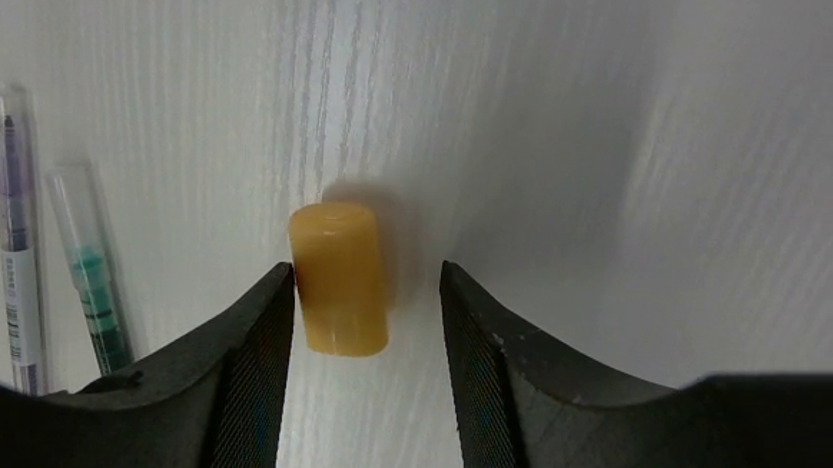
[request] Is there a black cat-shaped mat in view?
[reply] no
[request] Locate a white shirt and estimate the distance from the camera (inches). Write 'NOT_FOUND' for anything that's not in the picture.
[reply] NOT_FOUND
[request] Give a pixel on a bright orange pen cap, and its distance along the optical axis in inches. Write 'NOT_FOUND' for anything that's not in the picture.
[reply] column 339, row 279, 5.7 in
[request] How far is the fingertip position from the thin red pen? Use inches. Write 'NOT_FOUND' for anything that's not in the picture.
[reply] NOT_FOUND
